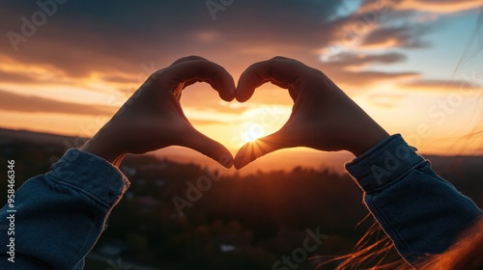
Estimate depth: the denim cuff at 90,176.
0.781 m
